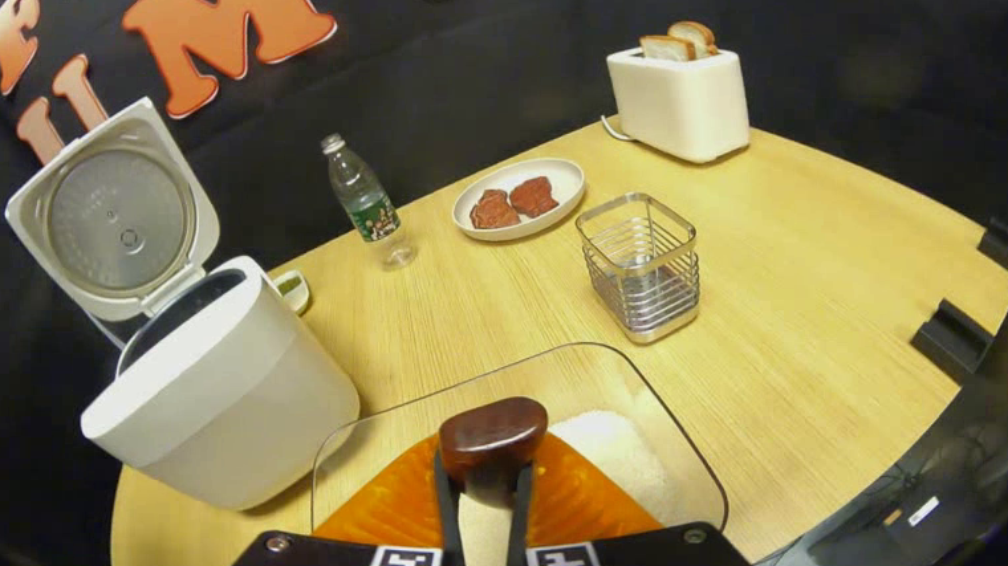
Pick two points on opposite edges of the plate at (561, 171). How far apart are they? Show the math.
Actual span: about 19.8 cm
Opposite edges: (454, 221), (583, 178)
Span in pixels = sqrt((583 - 454)^2 + (221 - 178)^2) = 136 px
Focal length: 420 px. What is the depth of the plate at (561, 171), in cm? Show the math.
Distance = focal length * actual span / span in pixels = 420 * 19.8 / 136 = 61.1 cm
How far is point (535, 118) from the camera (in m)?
0.778
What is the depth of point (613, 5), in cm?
66.8
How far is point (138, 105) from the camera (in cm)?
31.9
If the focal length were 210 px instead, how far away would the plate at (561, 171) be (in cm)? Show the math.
Distance = focal length * actual span / span in pixels = 210 * 19.8 / 136 = 30.6 cm
